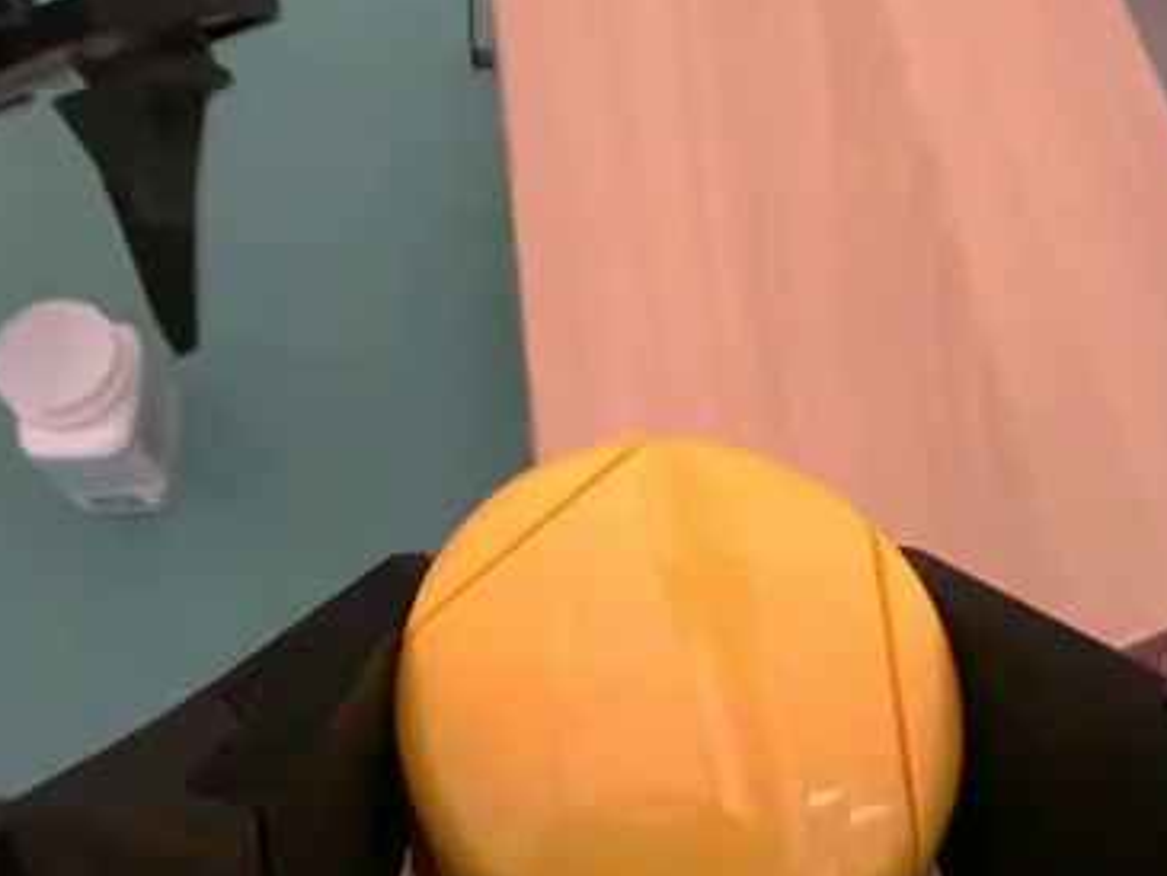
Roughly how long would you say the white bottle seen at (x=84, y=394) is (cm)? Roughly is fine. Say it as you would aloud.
Eight centimetres
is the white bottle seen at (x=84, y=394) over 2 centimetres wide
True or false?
True
